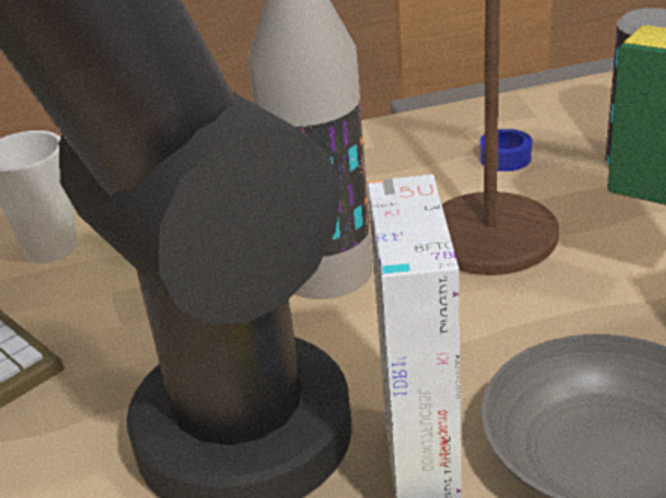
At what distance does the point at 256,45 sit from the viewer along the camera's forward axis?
666mm

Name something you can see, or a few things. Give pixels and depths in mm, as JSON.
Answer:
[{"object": "bowl", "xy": [615, 426], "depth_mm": 616}, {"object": "box", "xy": [418, 339], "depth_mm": 484}]

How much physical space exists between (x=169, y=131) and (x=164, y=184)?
0.081 ft

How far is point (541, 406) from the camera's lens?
24.76 inches

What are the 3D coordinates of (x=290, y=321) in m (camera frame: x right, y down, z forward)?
(-0.026, 0.043, 0.585)

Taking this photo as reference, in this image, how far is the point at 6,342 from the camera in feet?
2.36

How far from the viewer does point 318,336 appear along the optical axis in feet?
2.36

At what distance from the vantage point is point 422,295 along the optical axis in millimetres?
469

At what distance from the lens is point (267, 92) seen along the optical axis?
66.8 centimetres

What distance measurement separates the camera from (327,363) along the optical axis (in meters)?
0.64

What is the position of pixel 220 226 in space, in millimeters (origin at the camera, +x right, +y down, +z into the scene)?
(-55, -11, 478)

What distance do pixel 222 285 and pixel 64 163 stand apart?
121 millimetres

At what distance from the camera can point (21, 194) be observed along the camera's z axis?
786mm

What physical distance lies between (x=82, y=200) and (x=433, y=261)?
196 millimetres
